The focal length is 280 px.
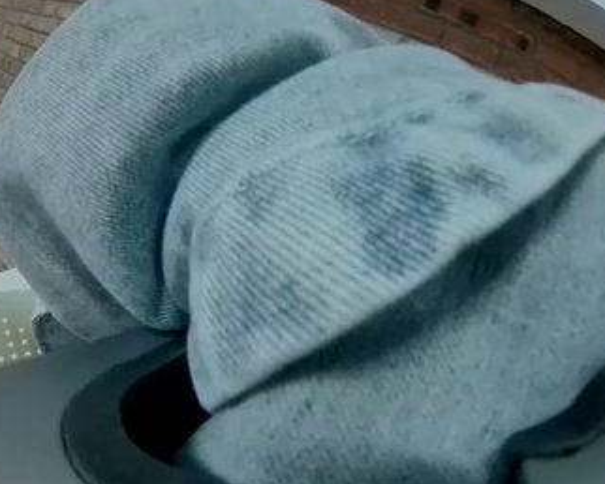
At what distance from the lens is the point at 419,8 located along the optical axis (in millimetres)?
382

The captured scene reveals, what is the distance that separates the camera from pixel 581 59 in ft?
1.018

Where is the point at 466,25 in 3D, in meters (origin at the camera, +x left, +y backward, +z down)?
(-0.294, -0.366, -0.398)

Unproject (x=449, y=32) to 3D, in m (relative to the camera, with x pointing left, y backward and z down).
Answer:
(-0.261, -0.381, -0.382)

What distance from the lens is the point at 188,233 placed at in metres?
0.081

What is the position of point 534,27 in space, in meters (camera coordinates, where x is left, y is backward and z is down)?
(-0.434, -0.324, -0.403)

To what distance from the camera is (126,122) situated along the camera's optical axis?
2.82 inches

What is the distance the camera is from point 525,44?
0.342 meters

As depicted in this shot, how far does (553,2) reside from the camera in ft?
0.799

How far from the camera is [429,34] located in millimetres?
393

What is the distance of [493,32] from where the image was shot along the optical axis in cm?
35.5

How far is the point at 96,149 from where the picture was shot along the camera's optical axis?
0.241 feet

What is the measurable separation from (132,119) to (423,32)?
1.783 feet

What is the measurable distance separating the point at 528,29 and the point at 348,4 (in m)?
0.365
